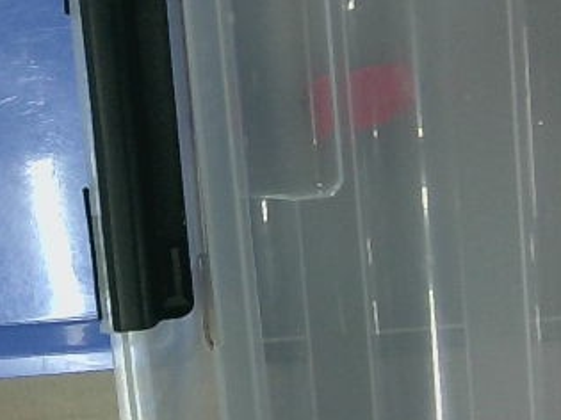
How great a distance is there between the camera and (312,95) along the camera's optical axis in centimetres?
47.8

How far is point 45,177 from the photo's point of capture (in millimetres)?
478

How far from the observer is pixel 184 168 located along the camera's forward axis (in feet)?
1.058

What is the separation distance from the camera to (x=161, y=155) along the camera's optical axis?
0.314 metres

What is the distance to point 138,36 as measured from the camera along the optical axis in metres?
0.305

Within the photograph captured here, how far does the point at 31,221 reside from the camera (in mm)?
482

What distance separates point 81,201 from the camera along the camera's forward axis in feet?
1.583

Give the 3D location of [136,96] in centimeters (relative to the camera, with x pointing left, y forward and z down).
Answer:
(5.5, 30.7, -4.3)

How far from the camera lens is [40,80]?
469mm

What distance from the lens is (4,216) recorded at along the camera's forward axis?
18.92 inches
